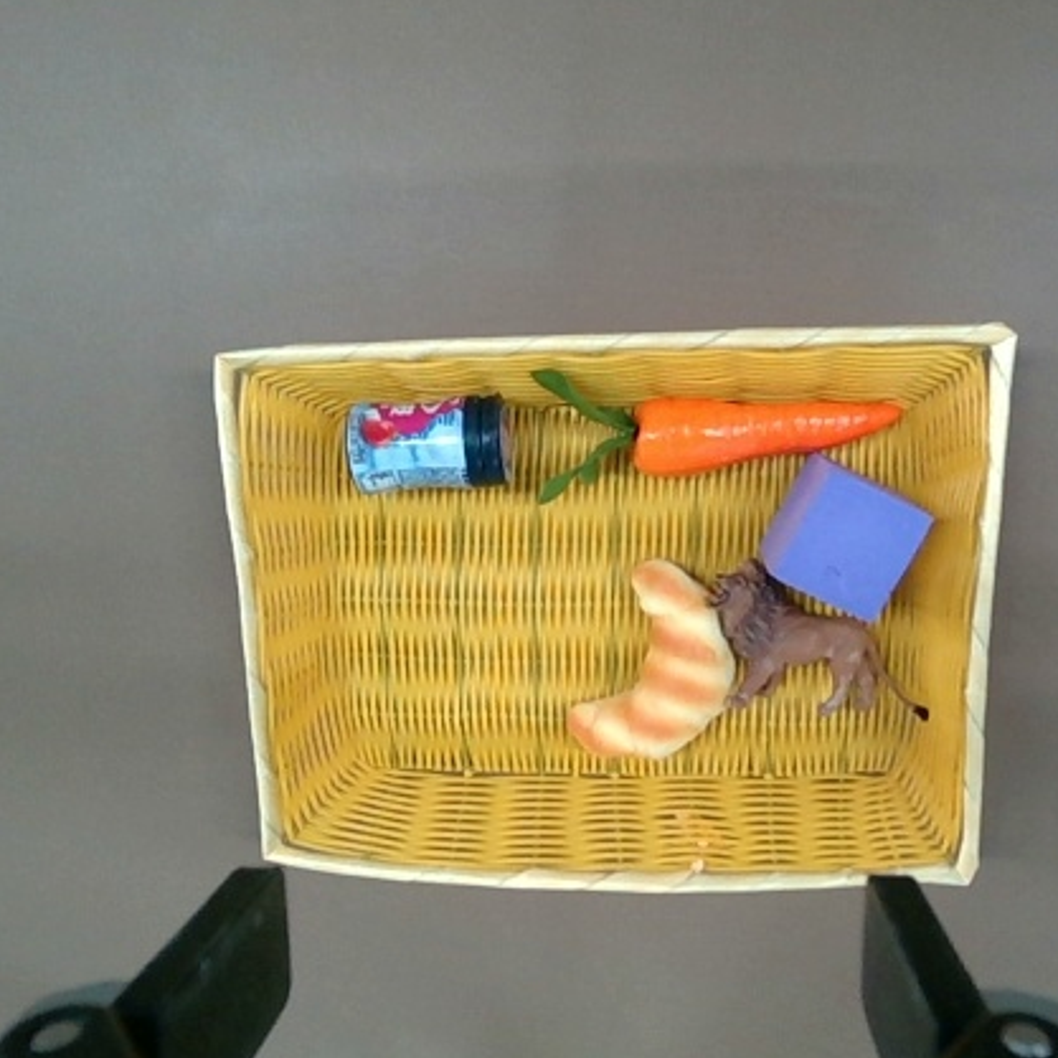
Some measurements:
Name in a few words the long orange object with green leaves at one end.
A toy carrot
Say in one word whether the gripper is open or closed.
Open
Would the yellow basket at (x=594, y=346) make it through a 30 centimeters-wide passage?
no
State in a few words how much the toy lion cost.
Can't tell from the photo
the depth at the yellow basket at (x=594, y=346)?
47.0 centimeters
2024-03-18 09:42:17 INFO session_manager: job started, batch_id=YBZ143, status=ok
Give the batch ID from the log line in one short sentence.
The batch ID is YBZ143.
